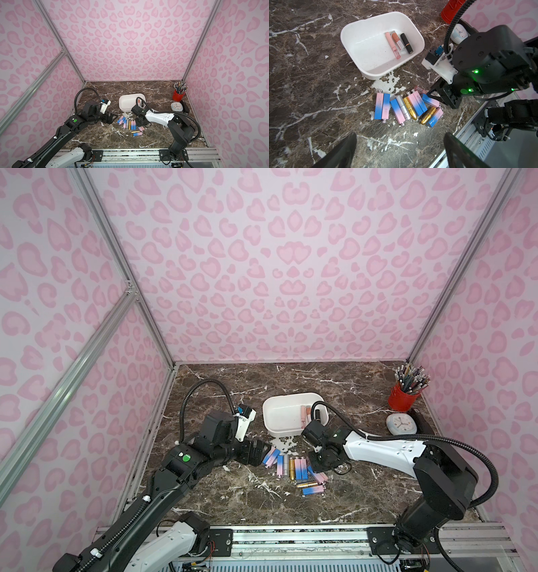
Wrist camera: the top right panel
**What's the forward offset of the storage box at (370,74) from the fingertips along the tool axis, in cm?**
approximately 16.1 centimetres

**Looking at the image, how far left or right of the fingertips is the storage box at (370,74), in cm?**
left by 7.5 centimetres

